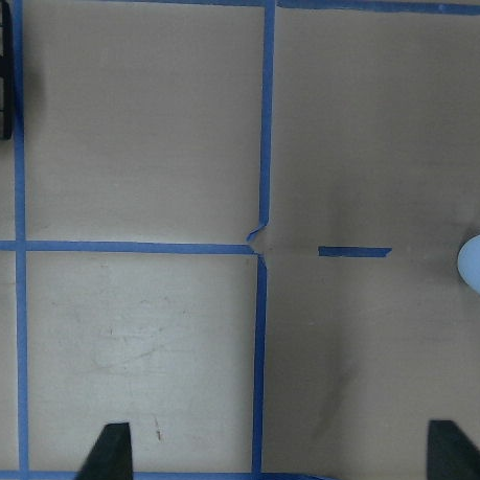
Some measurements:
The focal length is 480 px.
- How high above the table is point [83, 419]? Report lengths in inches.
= 0
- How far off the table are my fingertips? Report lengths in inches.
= 13
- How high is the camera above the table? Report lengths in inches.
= 19
